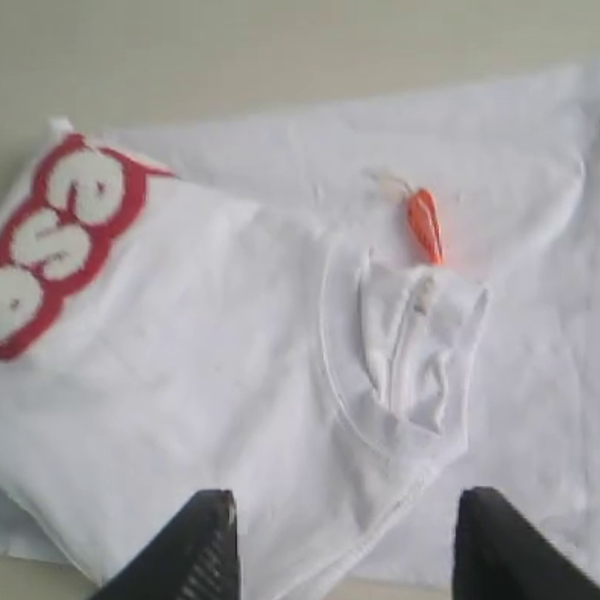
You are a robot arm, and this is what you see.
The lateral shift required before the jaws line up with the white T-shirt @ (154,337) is 97 millimetres to the left.
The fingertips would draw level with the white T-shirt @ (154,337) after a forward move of 268 millimetres.
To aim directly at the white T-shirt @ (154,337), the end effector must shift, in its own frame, down.
